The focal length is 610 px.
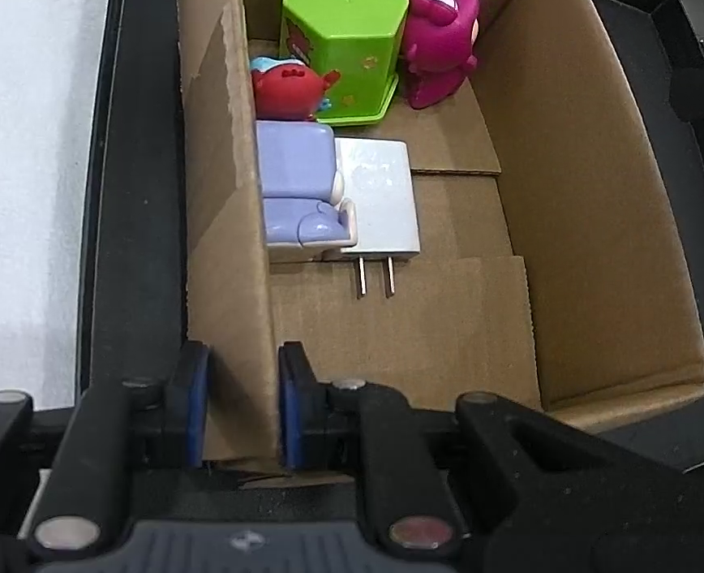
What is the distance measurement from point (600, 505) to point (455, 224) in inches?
8.52

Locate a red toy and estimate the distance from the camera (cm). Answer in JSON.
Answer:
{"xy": [289, 90], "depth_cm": 19.8}

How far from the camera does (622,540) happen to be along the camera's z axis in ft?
0.20

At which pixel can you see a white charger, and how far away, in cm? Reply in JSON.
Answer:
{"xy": [378, 200], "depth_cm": 23.5}

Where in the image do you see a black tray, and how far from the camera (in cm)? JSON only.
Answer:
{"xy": [122, 159], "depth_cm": 23.0}

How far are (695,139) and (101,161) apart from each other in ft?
1.37

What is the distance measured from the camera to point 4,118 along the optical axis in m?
0.21

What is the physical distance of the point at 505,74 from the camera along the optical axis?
27.7 centimetres

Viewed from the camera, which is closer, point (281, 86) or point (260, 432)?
point (260, 432)

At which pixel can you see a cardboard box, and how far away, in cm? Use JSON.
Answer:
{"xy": [560, 159], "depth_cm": 24.9}

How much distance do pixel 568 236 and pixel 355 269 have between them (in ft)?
0.31

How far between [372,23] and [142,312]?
14.2 cm

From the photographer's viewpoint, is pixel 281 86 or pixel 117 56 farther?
pixel 117 56

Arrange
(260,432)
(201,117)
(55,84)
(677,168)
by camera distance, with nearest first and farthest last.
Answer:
1. (260,432)
2. (201,117)
3. (55,84)
4. (677,168)

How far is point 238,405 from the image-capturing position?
0.451ft

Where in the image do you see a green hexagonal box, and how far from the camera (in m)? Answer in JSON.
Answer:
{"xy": [341, 37], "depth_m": 0.212}

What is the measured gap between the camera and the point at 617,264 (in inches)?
8.79

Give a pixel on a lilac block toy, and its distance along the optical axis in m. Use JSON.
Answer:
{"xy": [297, 183], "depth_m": 0.202}

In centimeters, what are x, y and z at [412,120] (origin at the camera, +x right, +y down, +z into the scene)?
(3.0, -7.8, 28.2)

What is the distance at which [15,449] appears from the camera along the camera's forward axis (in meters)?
0.08

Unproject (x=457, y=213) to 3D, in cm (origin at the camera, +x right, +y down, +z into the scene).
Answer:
(5.0, -3.3, 27.8)

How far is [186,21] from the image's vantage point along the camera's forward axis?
0.671ft

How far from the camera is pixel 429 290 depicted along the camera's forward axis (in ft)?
0.83
